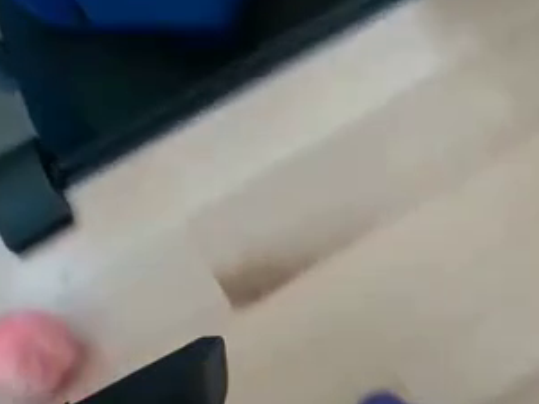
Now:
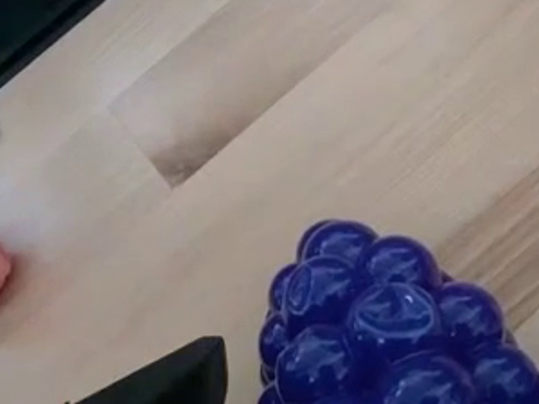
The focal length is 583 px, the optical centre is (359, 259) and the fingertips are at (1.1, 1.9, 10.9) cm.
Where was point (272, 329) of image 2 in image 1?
out of view
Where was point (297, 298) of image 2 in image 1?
out of view
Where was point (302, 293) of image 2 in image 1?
out of view
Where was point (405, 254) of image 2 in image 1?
out of view
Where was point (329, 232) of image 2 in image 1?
out of view
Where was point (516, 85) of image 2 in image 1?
out of view
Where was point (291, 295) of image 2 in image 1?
out of view
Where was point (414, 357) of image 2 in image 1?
out of view
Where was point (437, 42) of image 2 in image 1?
[488, 228]
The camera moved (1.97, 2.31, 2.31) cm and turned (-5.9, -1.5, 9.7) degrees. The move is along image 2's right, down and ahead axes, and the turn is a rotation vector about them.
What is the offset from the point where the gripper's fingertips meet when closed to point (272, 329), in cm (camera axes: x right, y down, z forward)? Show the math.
In image 1: out of view, so can't triangulate
Estimated depth: about 10.2 cm
Right of the camera = (x - centre x) * depth / focal length = (272 - 359) * 10.2 / 583 = -1.5 cm
Down from the camera = (y - centre y) * depth / focal length = (329 - 259) * 10.2 / 583 = 1.2 cm
From the fingertips = (right, down, depth) - fingertips = (-1.5, 1.2, 10.2) - (1.1, 1.9, 10.9) = (-2.6, -0.7, -0.7) cm
Between the fingers? maybe
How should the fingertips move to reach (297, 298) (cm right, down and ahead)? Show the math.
In image 1: out of view, so can't triangulate
Estimated depth: about 9.4 cm
Right of the camera = (x - centre x) * depth / focal length = (297 - 359) * 9.4 / 583 = -1.0 cm
Down from the camera = (y - centre y) * depth / focal length = (298 - 259) * 9.4 / 583 = 0.6 cm
From the fingertips = (right, down, depth) - fingertips = (-1.0, 0.6, 9.4) - (1.1, 1.9, 10.9) = (-2.1, -1.3, -1.5) cm
Between the fingers? maybe
